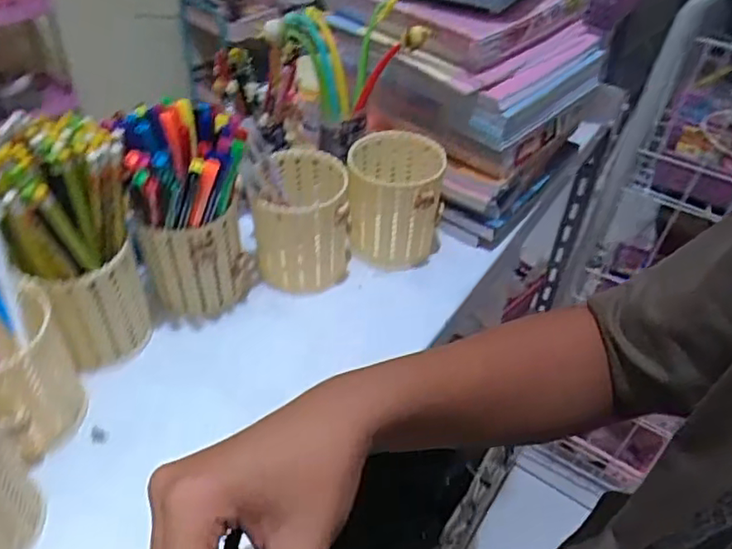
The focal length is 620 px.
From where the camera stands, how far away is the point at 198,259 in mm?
487

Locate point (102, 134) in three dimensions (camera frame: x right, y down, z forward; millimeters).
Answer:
(-178, -95, 424)

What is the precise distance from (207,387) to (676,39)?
80.3 cm

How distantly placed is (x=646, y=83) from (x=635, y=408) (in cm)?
61.7

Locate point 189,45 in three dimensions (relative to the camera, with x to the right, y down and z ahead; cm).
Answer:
(-55.8, -72.7, 197.8)

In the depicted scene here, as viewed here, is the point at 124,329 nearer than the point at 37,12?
Yes

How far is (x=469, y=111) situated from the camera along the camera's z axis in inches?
21.97

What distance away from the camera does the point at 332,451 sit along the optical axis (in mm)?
298

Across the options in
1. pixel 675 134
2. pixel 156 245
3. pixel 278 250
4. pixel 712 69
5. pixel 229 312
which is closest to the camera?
pixel 156 245

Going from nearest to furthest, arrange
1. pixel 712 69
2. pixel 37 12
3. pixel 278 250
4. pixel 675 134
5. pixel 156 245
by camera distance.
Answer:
1. pixel 156 245
2. pixel 278 250
3. pixel 675 134
4. pixel 712 69
5. pixel 37 12

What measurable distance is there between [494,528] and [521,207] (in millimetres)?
959

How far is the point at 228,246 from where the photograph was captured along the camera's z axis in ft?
1.679

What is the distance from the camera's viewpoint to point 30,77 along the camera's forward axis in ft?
5.152

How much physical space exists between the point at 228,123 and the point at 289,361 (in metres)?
0.194

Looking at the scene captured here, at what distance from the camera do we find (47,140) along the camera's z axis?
0.411m

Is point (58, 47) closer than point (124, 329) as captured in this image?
No

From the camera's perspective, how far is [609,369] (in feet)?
1.425

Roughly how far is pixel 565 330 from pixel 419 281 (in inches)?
7.08

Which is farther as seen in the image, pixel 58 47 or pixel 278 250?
pixel 58 47

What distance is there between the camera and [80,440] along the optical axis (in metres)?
0.448

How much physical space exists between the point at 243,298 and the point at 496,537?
3.470 feet

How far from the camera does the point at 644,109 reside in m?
0.980

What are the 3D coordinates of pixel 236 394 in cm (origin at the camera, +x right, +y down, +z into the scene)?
(-10.2, 9.5, 49.2)
